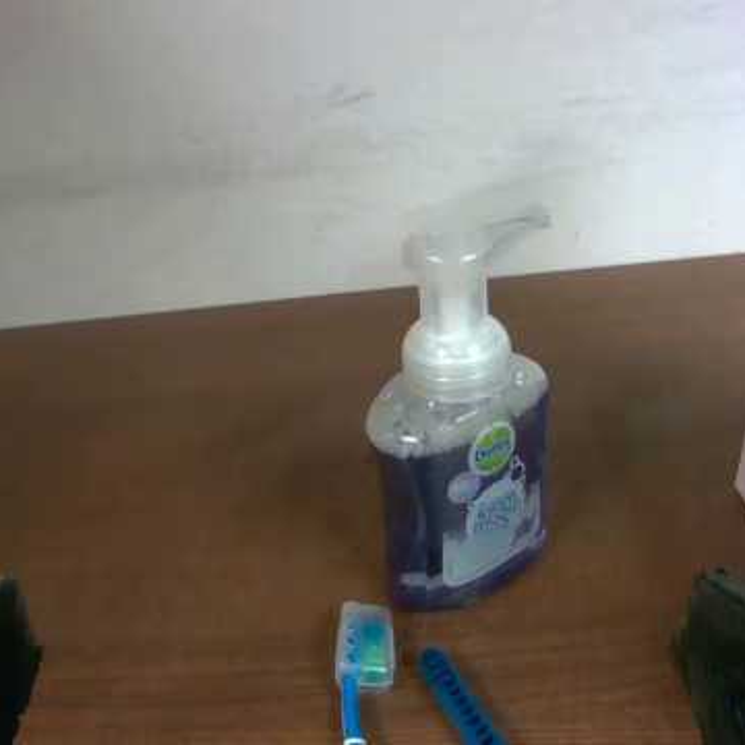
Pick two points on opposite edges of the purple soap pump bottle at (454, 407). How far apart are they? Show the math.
Real size ≈ 7.1 cm
Edges: (371, 407), (545, 409)
Apparent size = sqrt((545 - 371)^2 + (409 - 407)^2) = 174 px
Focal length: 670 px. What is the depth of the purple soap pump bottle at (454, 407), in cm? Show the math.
Distance from the camera = focal length * real size / apparent size = 670 * 7.1 / 174 = 27.3 cm
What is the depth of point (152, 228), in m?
0.61
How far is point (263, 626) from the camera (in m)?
0.31
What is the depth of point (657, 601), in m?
0.29
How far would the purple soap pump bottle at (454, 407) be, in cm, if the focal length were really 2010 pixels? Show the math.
Distance from the camera = focal length * real size / apparent size = 2010 * 7.1 / 174 = 82.0 cm
